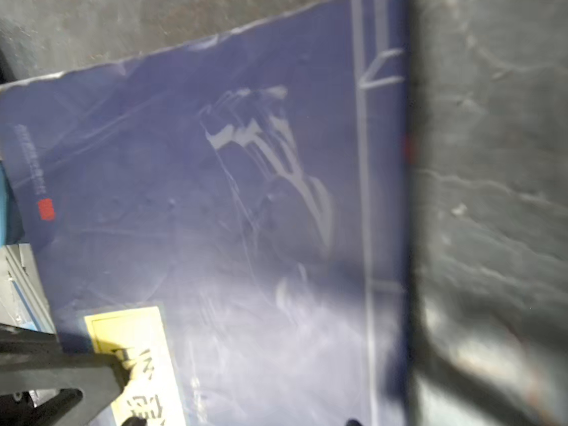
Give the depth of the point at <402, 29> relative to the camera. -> 89 millimeters
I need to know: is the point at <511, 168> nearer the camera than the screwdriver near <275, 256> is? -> screwdriver not visible
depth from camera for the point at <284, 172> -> 103 millimeters
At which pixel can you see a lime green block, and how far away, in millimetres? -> not in this picture
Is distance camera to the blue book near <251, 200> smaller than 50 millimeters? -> no
